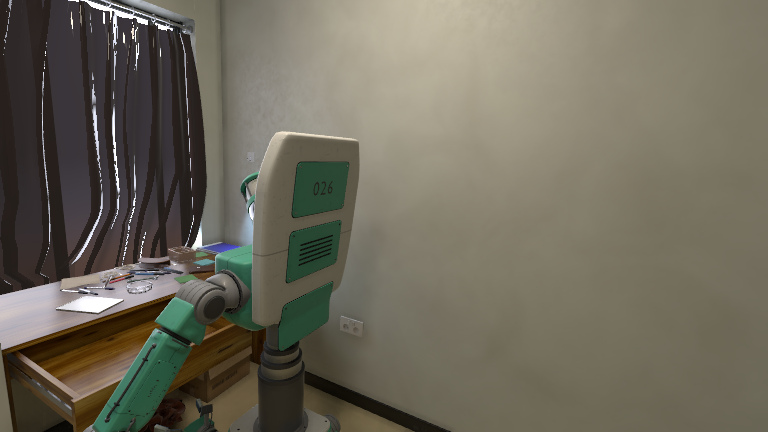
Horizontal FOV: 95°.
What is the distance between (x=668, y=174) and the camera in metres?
1.23

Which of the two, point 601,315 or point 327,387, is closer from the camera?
point 601,315

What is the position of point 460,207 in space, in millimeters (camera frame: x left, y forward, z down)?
(-340, 1587, -38)

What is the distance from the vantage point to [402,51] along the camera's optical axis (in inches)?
63.60

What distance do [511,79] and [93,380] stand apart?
179.8 cm

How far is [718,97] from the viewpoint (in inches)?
45.21

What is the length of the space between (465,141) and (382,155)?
1.338 feet

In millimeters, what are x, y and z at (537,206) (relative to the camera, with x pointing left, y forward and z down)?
(-619, 1440, -38)

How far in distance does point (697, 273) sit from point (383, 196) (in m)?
1.24

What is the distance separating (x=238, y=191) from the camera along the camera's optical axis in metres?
2.23

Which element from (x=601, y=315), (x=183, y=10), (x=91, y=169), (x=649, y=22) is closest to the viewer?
(x=649, y=22)

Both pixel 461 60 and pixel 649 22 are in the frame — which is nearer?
pixel 649 22

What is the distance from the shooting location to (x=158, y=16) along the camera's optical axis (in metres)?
1.93

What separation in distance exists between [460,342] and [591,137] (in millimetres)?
1034

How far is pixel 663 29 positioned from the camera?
1.19 m

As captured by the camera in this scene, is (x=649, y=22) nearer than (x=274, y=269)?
No

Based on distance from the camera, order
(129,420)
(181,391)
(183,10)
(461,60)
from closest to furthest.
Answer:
(129,420)
(461,60)
(183,10)
(181,391)

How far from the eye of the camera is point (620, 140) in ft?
4.21

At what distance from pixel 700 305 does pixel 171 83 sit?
8.810ft

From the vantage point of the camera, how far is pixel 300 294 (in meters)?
1.12

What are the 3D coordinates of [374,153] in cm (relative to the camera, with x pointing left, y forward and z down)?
(4.7, 175.0, -30.6)

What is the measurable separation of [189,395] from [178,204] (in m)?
1.11

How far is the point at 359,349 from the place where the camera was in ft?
6.41
